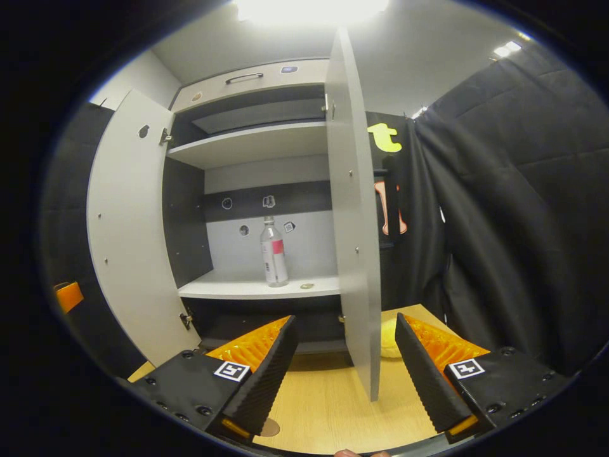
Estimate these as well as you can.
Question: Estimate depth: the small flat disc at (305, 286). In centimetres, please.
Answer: approximately 47.8 cm

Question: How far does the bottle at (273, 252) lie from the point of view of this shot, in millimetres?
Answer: approximately 465 mm

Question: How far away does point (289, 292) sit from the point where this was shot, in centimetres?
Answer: approximately 45.0 cm

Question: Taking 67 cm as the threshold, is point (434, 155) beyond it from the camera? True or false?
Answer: true

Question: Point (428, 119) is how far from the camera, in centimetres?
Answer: approximately 87.4 cm

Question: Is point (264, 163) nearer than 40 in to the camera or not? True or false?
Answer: true

